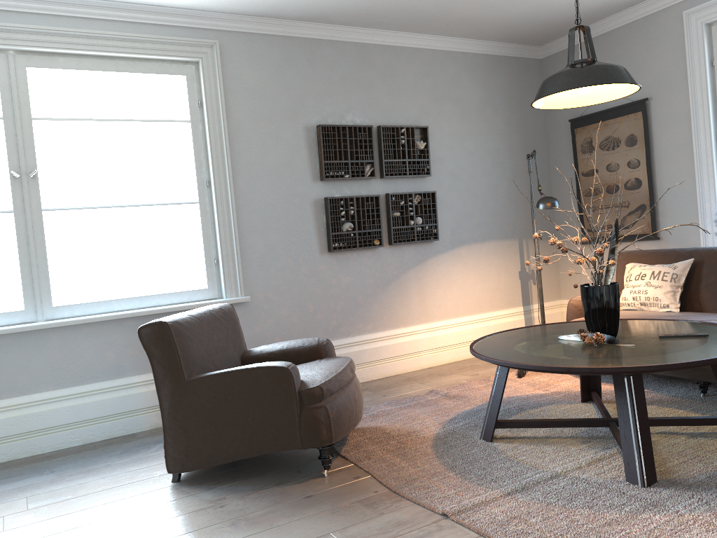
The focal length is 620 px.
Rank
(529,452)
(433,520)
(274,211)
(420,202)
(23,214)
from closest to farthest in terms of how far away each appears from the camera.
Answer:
(433,520)
(529,452)
(23,214)
(274,211)
(420,202)

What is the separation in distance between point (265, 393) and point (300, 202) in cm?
206

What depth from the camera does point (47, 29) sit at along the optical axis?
378 centimetres

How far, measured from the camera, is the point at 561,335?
324cm

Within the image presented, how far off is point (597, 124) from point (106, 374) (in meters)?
4.36

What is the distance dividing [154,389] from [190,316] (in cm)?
115

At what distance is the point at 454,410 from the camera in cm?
371

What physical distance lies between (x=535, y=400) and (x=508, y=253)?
84.0 inches

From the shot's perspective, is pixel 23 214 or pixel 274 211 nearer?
pixel 23 214

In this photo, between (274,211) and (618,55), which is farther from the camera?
(618,55)

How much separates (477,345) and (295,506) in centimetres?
122

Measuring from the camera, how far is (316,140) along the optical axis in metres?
4.70

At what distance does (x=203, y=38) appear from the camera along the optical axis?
14.1 ft

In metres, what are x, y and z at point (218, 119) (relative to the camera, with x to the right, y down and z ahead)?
(-0.97, -1.01, 4.30)

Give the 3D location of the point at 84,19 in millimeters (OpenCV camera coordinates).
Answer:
(-1727, -1543, 3913)

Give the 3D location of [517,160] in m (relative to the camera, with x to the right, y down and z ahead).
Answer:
(1.46, -0.96, 5.71)

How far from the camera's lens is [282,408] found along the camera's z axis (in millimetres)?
2838

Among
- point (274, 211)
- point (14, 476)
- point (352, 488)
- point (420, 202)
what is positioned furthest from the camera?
point (420, 202)

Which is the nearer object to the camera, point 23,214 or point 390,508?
point 390,508

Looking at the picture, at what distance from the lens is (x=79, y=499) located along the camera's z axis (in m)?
2.90

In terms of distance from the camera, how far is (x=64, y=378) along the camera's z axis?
12.5ft

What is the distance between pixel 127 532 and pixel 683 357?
2.34m

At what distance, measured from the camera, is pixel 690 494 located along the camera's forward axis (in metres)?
2.32
